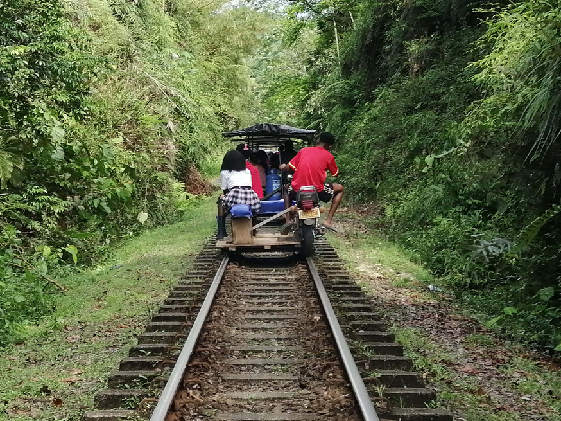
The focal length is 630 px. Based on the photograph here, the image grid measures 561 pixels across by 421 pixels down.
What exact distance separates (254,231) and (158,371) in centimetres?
623

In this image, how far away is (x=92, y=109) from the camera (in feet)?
42.7

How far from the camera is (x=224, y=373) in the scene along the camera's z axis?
527cm

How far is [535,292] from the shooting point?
764 cm

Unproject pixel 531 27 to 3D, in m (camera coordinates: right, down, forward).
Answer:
(2.99, -2.18, 7.51)

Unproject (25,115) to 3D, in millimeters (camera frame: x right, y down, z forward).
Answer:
(-3869, -1440, 9367)

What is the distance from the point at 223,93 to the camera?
28.6 meters

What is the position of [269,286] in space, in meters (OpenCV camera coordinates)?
(-0.16, 1.06, 8.78)

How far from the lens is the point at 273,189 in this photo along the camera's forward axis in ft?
45.1

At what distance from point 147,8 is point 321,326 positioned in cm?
1666

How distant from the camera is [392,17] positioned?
21.2 m

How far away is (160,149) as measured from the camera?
16.6 m

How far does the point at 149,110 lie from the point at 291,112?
2298 cm

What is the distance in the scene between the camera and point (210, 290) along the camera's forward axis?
765 centimetres

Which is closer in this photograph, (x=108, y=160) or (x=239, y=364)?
(x=239, y=364)

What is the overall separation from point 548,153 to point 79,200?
9020 millimetres

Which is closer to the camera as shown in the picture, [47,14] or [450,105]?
[47,14]

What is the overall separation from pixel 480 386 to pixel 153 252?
8237 mm

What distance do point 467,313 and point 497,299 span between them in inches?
21.2

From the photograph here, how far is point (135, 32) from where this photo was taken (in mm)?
18906

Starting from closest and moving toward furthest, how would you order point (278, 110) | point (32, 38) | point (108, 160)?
point (32, 38)
point (108, 160)
point (278, 110)

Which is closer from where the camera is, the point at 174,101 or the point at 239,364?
the point at 239,364

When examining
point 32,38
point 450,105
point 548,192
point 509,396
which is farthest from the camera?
point 450,105
